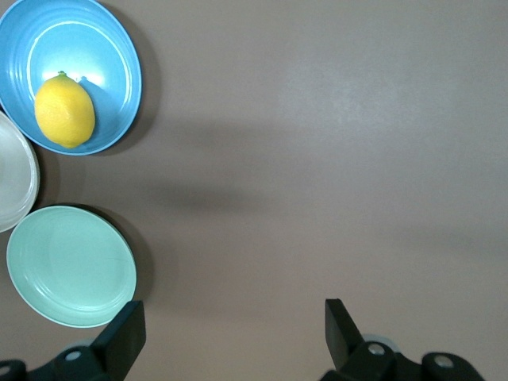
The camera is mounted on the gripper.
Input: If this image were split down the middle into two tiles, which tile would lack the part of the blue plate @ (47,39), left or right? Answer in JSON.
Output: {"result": "right"}
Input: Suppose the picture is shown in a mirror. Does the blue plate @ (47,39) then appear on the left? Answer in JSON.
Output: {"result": "no"}
